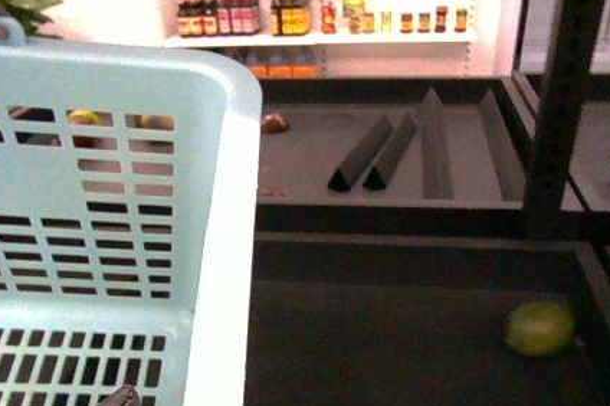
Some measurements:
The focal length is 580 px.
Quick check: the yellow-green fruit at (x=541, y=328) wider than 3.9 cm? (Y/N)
Y

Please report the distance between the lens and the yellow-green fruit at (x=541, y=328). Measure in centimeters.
69.2

